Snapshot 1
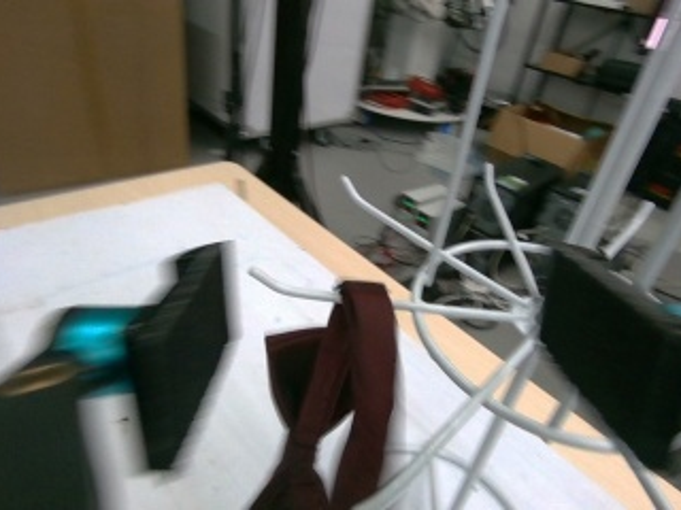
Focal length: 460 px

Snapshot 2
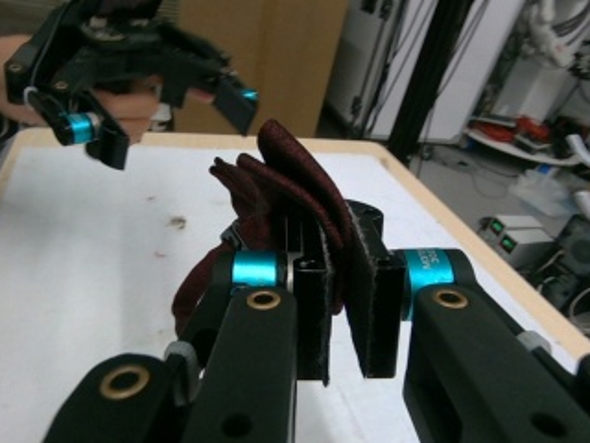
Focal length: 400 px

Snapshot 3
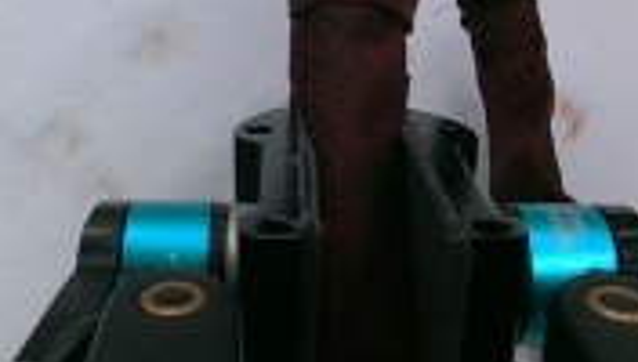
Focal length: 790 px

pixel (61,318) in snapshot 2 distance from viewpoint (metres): 0.30
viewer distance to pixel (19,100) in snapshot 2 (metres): 0.20
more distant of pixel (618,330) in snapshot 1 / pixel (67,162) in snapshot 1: pixel (67,162) in snapshot 1
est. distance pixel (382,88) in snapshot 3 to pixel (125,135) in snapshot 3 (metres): 0.12
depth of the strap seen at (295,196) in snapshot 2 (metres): 0.10
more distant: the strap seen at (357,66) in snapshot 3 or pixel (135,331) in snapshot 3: strap seen at (357,66) in snapshot 3
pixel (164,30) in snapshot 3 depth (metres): 0.21
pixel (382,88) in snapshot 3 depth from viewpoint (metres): 0.10
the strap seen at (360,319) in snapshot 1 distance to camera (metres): 0.09
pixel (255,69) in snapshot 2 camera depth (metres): 1.91
